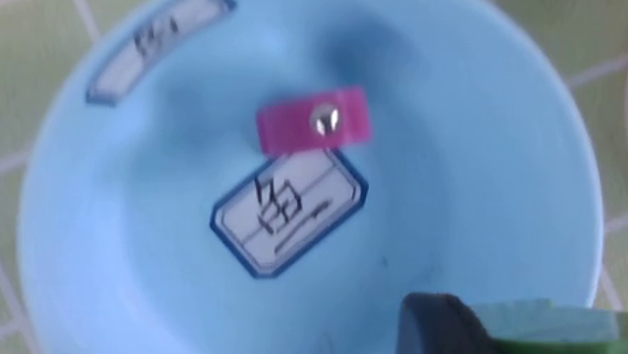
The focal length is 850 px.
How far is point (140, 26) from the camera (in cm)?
17.6
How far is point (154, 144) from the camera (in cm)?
21.7
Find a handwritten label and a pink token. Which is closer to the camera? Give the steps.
Handwritten label: at (303, 195), depth ≈ 21.9 cm
Pink token: at (328, 120), depth ≈ 17.9 cm
Comparison: 17.9 < 21.9
Closer to the camera: pink token
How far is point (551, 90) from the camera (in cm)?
17.4
